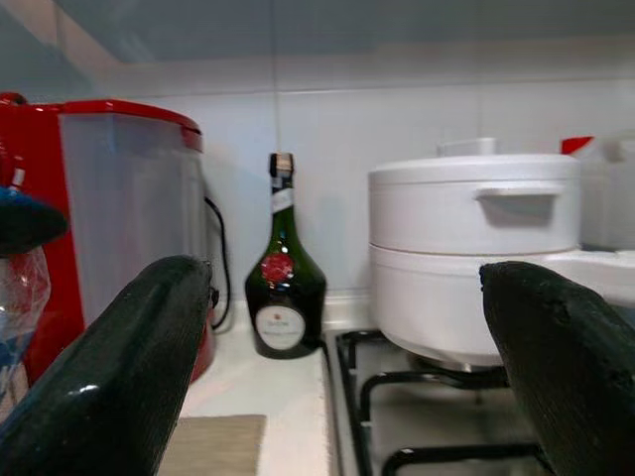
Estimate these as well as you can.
depth of pixel (87, 220) = 337 millimetres
pixel (351, 404) observed depth = 344 millimetres
pixel (365, 385) distance from viewpoint = 335 millimetres
pixel (482, 198) depth value = 305 millimetres
